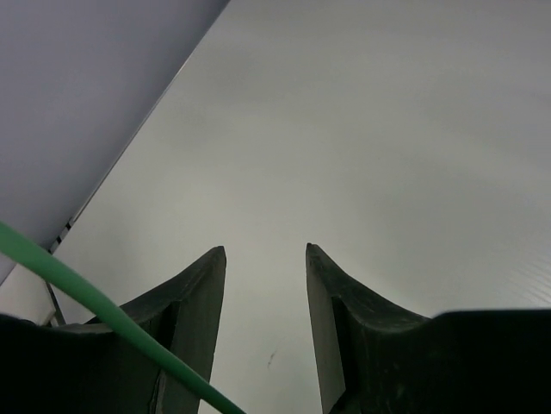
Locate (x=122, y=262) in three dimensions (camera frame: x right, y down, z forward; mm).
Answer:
(-206, 71, 452)

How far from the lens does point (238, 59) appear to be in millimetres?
491

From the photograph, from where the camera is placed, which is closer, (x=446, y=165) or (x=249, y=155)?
(x=446, y=165)

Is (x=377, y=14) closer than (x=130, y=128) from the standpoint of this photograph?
Yes

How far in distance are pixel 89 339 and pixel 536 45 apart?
14.34 inches

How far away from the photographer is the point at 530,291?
0.217m

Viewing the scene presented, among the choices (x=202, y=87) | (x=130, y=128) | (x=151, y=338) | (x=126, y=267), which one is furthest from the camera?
(x=130, y=128)

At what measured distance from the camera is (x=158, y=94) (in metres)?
0.629

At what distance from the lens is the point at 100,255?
0.486m

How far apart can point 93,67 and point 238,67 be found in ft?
0.830

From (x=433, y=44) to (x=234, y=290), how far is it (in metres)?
0.310

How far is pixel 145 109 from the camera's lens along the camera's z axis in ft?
2.058

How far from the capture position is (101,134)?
602 mm

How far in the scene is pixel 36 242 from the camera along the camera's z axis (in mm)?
618

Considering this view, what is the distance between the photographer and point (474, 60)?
0.299 metres

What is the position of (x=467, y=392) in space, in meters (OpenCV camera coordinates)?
(0.017, 0.016, 0.029)

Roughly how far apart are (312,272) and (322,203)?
0.212 meters
